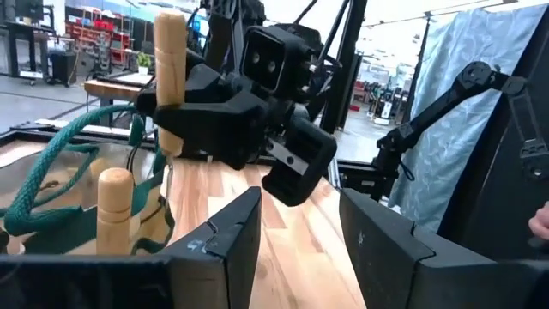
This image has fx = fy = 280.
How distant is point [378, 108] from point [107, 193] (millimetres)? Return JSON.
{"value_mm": 4565}

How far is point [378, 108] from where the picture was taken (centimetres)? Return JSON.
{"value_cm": 431.8}

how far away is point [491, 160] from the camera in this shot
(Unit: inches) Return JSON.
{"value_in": 66.4}

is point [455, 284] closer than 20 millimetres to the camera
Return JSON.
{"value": false}

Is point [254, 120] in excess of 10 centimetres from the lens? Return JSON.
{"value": true}

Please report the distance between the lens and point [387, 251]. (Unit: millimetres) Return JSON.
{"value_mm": 70}

